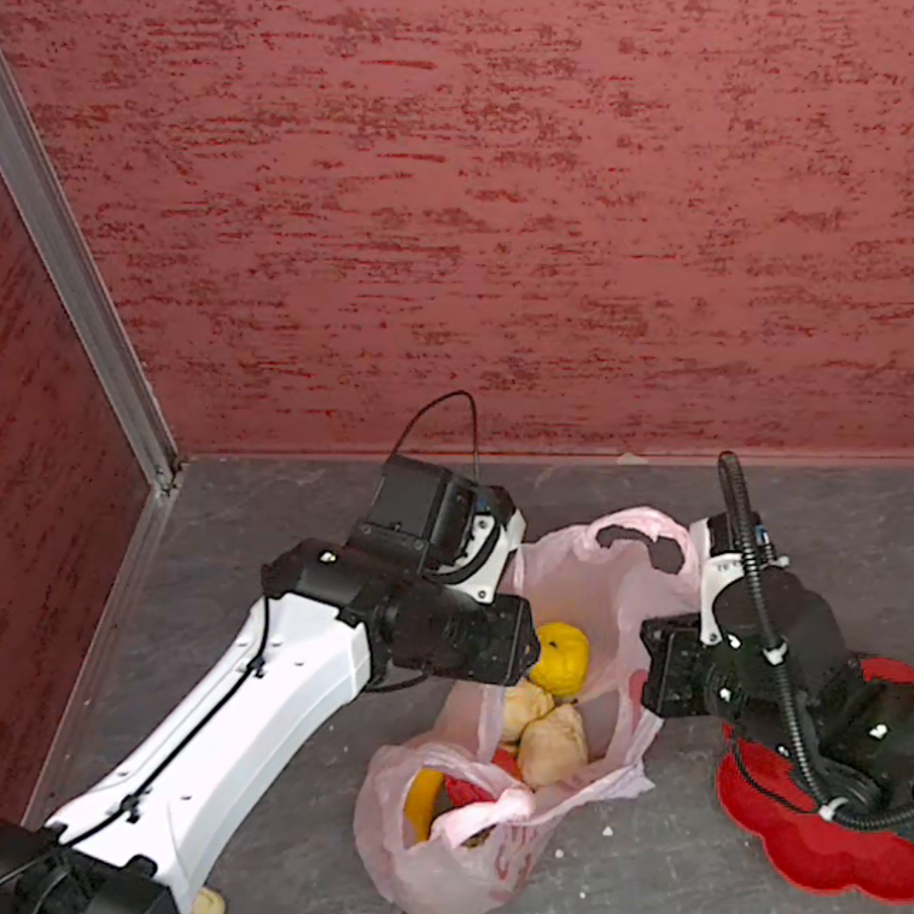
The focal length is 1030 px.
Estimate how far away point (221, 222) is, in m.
1.025
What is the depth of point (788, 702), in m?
0.598
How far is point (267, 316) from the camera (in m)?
1.110
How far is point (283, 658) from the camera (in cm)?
54.4
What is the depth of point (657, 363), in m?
1.155
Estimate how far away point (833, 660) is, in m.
0.612
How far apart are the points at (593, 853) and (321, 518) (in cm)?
51.7
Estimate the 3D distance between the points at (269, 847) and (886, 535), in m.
0.732
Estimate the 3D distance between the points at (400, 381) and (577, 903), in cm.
61.4
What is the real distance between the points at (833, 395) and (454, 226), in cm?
47.1
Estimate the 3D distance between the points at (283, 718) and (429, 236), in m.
0.646
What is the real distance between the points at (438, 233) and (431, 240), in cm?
1.4
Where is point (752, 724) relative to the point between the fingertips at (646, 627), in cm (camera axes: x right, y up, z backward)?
6.3, -5.2, 15.5
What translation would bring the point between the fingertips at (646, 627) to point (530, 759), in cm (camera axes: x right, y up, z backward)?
-10.0, -12.8, -12.3
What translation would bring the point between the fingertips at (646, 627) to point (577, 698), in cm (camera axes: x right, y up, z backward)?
-6.0, -8.2, -19.4
